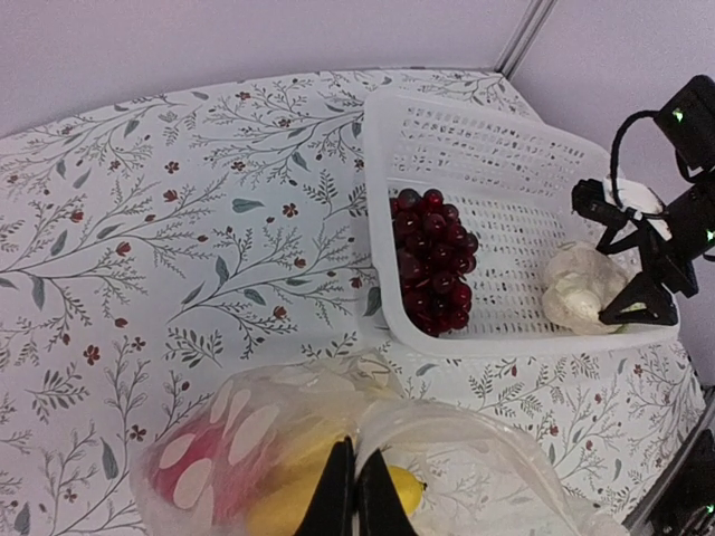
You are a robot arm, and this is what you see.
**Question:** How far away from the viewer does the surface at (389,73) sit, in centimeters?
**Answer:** 54.2 centimeters

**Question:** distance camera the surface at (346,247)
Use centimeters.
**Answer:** 37.3 centimeters

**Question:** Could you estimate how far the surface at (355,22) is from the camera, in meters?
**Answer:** 0.470 meters

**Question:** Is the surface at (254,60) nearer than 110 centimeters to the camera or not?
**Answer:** Yep

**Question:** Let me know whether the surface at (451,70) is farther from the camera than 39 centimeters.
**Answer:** Yep

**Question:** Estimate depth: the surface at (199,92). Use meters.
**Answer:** 0.435 meters

